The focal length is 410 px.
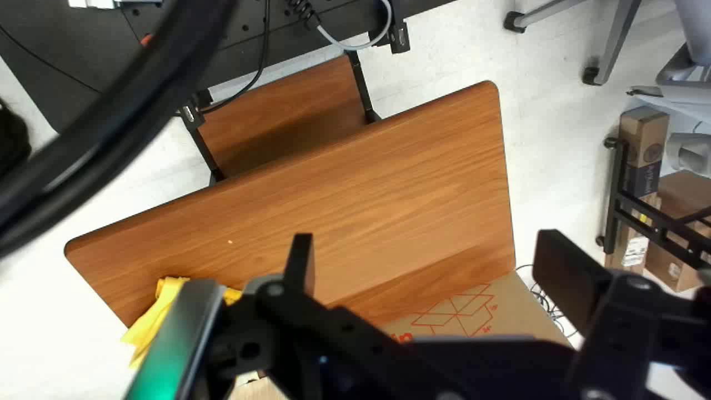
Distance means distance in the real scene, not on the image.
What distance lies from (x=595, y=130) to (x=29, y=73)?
164.8 centimetres

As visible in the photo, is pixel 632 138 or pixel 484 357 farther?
pixel 632 138

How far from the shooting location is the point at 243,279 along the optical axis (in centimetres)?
59.6

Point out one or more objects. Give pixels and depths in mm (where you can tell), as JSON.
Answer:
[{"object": "table", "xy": [389, 183], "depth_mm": 574}, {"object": "towel", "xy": [158, 316]}]

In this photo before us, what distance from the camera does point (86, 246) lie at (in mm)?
504

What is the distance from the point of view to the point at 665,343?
0.113m

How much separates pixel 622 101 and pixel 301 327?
1.747 m

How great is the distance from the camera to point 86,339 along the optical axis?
149.4 centimetres

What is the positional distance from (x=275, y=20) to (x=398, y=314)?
0.510 meters

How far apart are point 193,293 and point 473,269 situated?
65.4cm

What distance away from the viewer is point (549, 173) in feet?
5.164

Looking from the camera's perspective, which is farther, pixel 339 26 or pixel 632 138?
pixel 632 138

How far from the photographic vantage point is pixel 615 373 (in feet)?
0.244

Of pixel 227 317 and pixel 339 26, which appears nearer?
pixel 227 317

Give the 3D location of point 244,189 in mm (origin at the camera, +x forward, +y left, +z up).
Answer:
(522, 146, 16)

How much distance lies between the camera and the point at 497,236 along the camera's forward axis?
2.232 feet

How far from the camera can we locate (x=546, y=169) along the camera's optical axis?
156.4cm

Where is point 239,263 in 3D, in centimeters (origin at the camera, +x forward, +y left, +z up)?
(58.0, 16.8, -8.7)
